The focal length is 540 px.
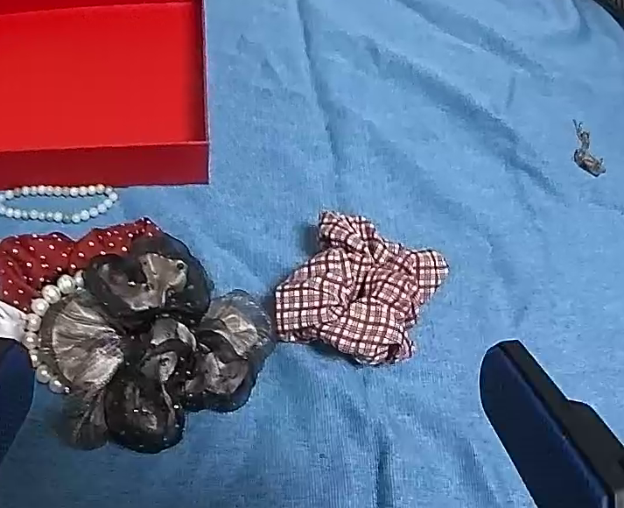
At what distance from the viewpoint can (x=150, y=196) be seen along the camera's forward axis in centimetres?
32.0

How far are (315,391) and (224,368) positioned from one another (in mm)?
53

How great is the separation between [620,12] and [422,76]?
372 mm

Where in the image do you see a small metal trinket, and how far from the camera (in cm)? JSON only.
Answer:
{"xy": [583, 151], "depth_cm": 39.4}

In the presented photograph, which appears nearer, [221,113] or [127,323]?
[127,323]

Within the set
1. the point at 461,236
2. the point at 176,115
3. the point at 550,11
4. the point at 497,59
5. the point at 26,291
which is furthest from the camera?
the point at 550,11

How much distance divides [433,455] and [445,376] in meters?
0.044

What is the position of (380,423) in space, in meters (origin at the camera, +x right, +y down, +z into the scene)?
(0.033, 0.081, 0.249)

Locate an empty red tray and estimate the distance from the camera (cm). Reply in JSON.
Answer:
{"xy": [59, 83], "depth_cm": 36.9}

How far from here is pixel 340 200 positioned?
0.338 metres

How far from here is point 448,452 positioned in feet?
0.796

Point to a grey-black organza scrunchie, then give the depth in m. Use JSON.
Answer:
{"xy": [146, 346], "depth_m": 0.216}

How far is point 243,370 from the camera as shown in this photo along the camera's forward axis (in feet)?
0.752

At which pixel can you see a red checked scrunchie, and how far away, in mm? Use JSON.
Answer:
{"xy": [361, 289], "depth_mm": 266}

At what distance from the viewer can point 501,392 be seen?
0.331ft

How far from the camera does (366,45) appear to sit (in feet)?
1.454

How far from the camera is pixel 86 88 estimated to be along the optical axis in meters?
0.369

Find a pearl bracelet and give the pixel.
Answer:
(59,201)

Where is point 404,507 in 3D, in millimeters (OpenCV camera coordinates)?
(44, 116, 223)

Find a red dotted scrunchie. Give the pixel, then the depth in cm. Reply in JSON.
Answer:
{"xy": [67, 254], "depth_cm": 25.9}

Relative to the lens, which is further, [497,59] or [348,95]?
[497,59]

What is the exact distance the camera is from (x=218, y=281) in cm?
29.0

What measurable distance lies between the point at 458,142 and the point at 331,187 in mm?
110
